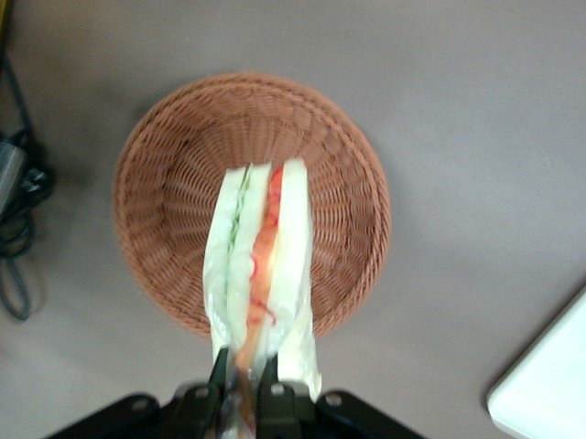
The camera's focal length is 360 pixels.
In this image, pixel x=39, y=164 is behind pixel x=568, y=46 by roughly 9.1 cm.
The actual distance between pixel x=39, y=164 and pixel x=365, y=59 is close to 40.2 cm.
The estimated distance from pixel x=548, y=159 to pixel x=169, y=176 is 40.9 cm.
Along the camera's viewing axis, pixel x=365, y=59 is 36.2 cm out.
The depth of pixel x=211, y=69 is 38.1 cm.
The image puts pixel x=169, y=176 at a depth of 40.6 cm.
